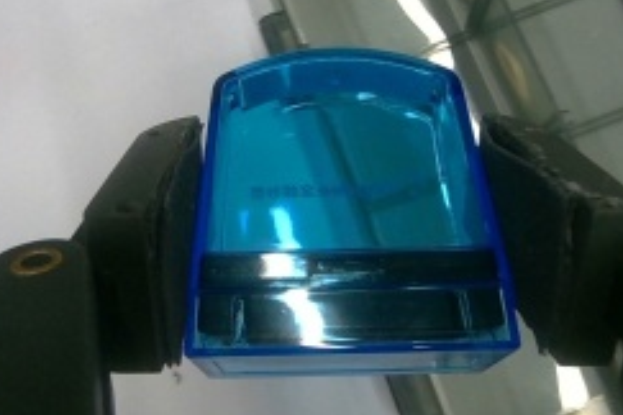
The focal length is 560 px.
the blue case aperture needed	1.9 inches
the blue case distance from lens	3.5 inches
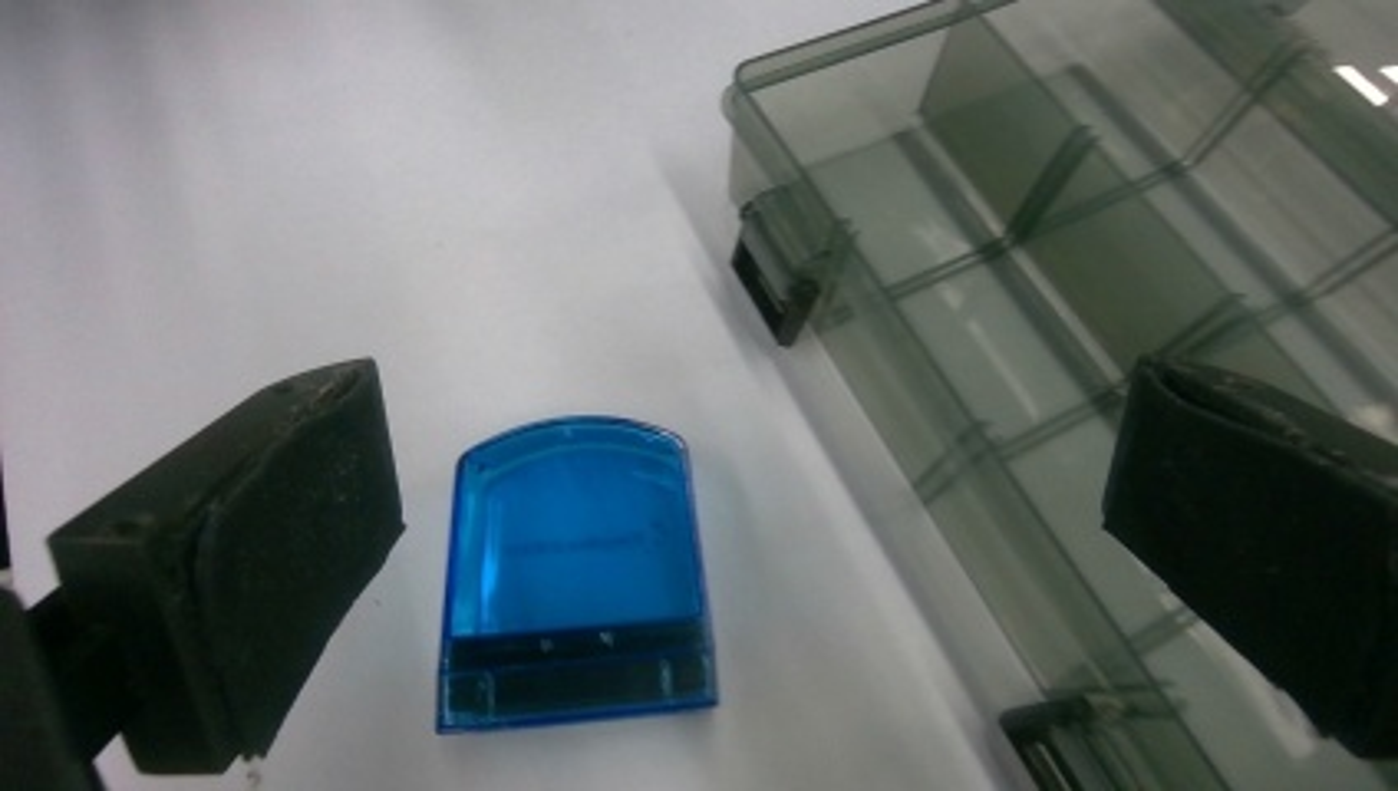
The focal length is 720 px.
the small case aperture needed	1.9 inches
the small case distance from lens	5.3 inches
